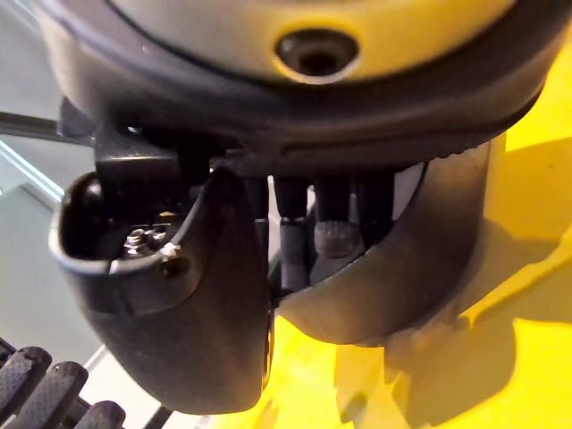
lens-to-spot at x=159, y=200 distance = 6.1cm
the spot at x=523, y=360 z distance from camera = 8.9cm
nearest pick (the spot at x=166, y=365, the spot at x=495, y=296) = The spot at x=166, y=365
direct distance the spot at x=495, y=296–the spot at x=492, y=204 = 4.1cm
Distance (the spot at x=345, y=348, the spot at x=159, y=200) = 12.2cm
the spot at x=523, y=360 distance from the spot at x=273, y=121 = 11.0cm
the spot at x=273, y=121 distance from lens = 5.5cm
the spot at x=345, y=348 depth value = 14.2cm
